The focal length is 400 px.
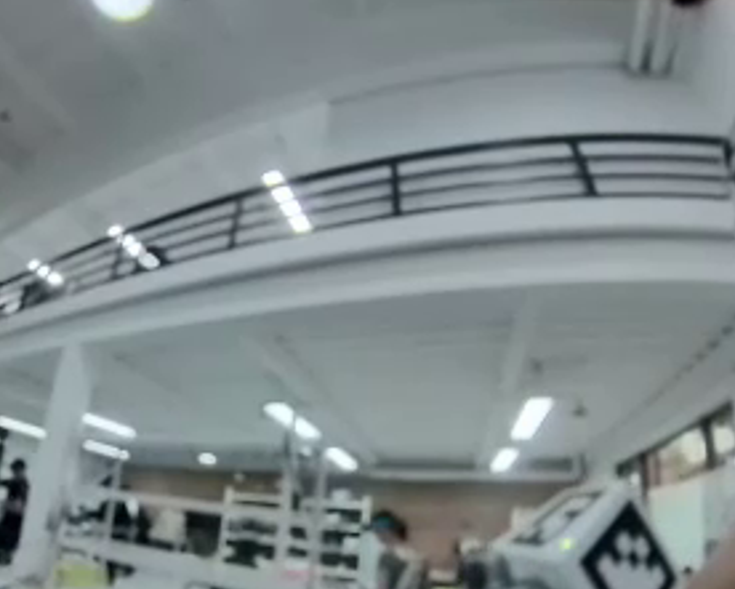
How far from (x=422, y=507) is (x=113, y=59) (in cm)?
809.8

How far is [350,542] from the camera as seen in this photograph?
20.104ft

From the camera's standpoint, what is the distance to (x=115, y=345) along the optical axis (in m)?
2.771

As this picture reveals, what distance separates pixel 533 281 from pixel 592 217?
521mm

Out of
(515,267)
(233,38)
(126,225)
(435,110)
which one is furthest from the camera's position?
(126,225)

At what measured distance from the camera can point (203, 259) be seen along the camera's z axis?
272.3cm

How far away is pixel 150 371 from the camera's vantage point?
153.32 inches

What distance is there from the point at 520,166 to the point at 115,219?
256.35 inches

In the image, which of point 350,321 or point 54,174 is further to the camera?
point 54,174

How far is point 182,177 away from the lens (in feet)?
19.477

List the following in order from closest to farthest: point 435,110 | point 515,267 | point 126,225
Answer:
point 515,267, point 435,110, point 126,225

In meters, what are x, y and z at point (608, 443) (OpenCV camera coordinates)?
(3.589, 1.933, 5.384)

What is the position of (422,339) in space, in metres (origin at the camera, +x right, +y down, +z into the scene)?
(0.446, 0.355, 3.312)

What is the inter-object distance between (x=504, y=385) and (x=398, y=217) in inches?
65.85

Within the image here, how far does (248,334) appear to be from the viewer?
8.826 feet

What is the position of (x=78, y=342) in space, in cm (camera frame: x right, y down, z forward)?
(-232.7, 28.0, 273.2)

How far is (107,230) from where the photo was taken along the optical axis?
659.5cm

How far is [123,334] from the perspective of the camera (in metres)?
2.661

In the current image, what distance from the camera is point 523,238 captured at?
2326 mm

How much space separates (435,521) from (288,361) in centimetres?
476.8

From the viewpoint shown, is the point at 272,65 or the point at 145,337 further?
the point at 272,65

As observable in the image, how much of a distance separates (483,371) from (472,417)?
4.356 feet
